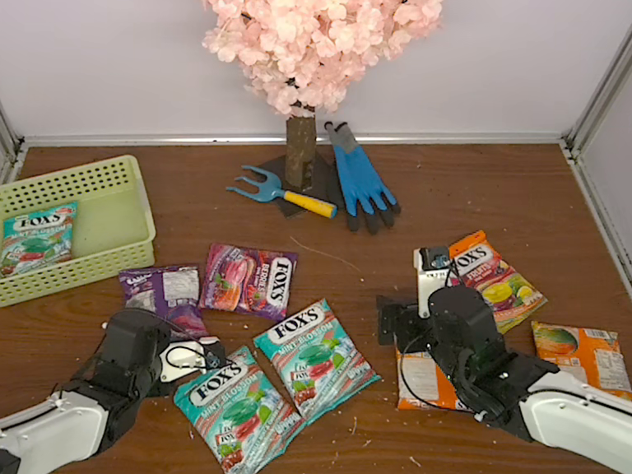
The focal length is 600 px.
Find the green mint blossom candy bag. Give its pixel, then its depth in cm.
(317, 364), 90.6 cm
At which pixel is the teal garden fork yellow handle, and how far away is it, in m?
(266, 193), 1.141 m
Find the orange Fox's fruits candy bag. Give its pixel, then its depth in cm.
(512, 302), 97.6 cm
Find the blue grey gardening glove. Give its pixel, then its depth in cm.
(363, 195), 111.3 cm
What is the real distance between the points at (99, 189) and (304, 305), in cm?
45.4
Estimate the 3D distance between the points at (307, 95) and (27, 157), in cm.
65.0
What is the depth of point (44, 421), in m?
0.564
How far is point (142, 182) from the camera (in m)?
1.060
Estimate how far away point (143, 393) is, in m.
0.742
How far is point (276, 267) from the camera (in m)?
1.011
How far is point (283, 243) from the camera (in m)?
1.080
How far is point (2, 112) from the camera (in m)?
1.209
